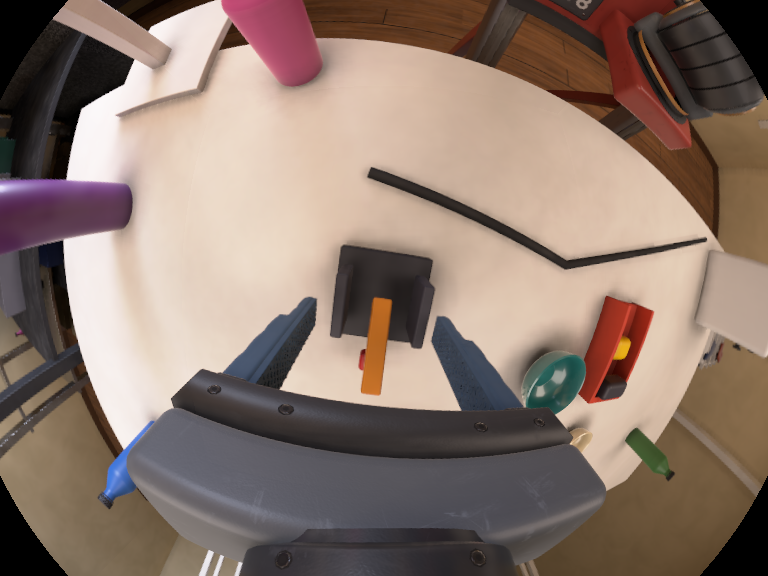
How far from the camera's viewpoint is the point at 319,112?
8.58 inches

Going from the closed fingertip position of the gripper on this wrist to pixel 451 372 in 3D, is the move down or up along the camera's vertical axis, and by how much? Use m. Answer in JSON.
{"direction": "down", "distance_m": 0.026}

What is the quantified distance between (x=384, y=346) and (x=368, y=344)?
13 millimetres

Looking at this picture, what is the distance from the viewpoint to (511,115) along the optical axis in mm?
221

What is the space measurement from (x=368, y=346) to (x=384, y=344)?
0.042ft

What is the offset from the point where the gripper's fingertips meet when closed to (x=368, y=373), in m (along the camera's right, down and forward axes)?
(-0.006, 0.041, -0.011)

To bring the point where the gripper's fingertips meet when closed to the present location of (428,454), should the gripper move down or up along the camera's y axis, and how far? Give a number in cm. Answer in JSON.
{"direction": "down", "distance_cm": 1.6}

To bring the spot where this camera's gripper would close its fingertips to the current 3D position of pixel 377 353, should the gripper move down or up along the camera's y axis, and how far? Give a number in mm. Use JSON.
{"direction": "down", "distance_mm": 25}

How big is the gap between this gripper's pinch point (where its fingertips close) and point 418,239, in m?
0.10

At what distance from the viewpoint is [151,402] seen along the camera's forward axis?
0.31 meters

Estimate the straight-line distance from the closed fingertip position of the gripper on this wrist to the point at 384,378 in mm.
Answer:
118

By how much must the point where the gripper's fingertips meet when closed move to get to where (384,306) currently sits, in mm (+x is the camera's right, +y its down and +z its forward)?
(7, -11, 5)

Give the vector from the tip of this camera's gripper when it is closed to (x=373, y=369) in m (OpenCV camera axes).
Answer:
(-0.002, 0.038, -0.010)

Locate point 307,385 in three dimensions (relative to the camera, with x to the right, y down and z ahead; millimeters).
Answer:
(-95, 120, 293)

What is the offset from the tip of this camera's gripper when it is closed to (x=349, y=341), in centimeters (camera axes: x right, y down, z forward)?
(-3.2, 3.3, 7.3)

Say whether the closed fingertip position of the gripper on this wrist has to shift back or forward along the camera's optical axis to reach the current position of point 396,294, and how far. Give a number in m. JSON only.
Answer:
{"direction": "forward", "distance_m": 0.045}

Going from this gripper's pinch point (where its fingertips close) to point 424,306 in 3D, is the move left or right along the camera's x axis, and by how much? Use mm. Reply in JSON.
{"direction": "right", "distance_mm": 40}

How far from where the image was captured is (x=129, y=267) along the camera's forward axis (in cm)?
24.7

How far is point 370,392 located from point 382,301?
0.245ft

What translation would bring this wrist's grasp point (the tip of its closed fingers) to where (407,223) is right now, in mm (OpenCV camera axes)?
(30, -91, 44)
